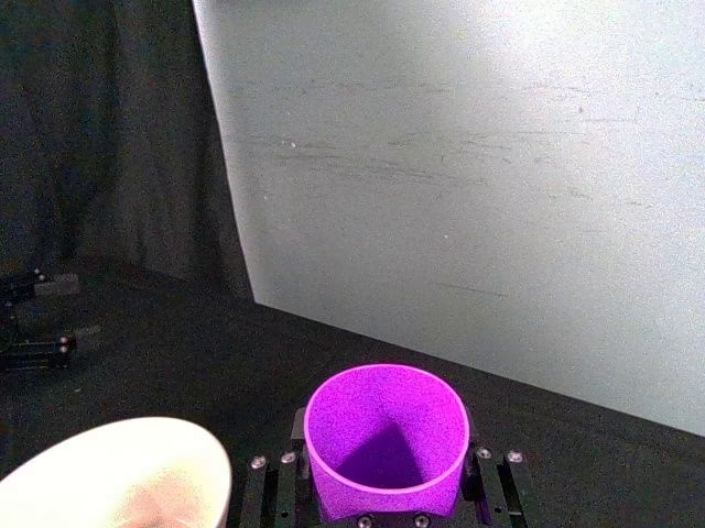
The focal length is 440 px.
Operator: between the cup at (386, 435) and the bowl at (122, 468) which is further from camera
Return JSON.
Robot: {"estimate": "bowl"}
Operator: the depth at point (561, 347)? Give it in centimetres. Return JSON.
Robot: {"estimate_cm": 71.1}
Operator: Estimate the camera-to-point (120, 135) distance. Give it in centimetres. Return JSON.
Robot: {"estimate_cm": 81.9}
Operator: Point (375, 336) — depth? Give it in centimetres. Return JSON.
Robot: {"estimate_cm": 90.7}
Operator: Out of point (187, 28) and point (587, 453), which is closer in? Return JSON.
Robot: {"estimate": "point (587, 453)"}
